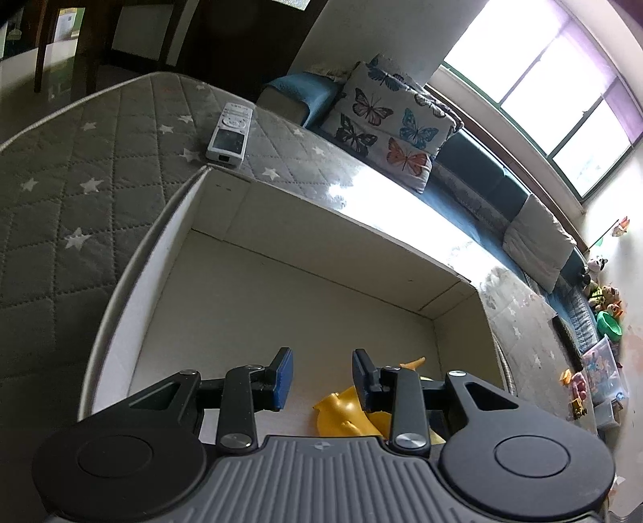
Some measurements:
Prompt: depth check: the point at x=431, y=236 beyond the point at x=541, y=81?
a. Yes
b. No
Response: b. No

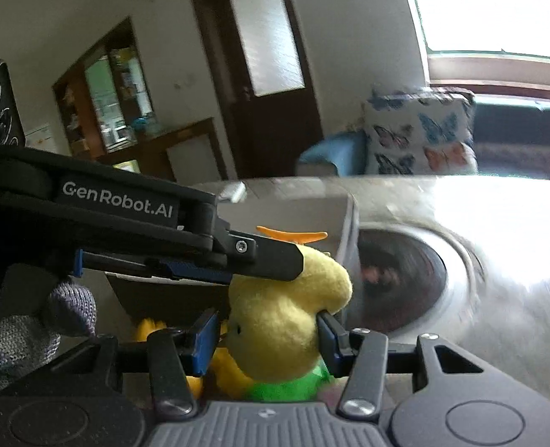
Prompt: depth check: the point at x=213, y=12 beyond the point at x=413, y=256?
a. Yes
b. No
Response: a. Yes

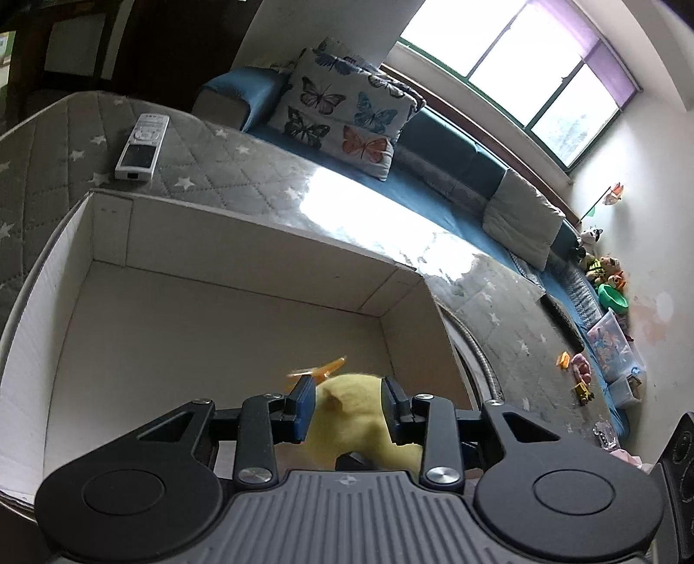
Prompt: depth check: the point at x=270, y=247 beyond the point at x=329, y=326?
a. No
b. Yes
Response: a. No

